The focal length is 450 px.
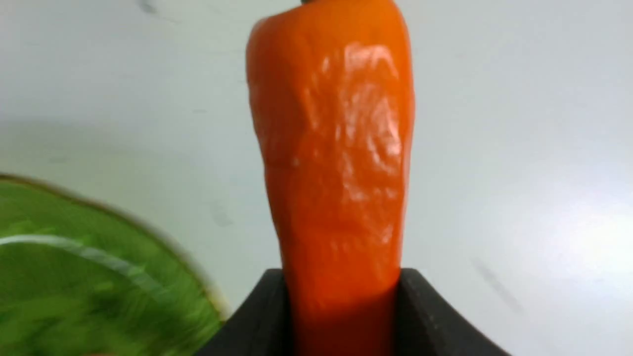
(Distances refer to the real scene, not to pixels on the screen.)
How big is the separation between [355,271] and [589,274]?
0.23m

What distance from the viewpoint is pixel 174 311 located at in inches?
9.52

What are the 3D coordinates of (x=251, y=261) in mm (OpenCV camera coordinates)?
(-42, 43, 255)

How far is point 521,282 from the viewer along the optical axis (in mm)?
267

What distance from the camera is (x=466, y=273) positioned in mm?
267

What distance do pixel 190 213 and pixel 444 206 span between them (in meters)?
0.15

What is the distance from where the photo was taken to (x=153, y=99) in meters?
0.25

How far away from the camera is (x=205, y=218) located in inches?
10.16

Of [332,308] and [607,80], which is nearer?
[332,308]

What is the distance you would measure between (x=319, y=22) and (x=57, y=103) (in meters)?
0.22

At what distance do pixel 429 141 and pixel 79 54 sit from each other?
205 millimetres

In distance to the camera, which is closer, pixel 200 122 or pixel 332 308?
pixel 332 308

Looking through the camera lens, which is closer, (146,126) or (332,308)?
(332,308)

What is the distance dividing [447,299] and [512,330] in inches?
1.66

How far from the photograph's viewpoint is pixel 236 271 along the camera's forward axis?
0.835ft

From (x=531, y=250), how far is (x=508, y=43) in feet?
0.41

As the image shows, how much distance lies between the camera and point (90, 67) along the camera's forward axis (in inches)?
9.90

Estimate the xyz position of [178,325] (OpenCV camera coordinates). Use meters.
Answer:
(-0.079, 0.075, 0.242)

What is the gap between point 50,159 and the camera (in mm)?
245

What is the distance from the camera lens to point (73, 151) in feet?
0.81

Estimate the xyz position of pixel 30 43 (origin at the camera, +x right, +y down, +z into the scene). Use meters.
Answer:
(-0.164, -0.079, 0.250)
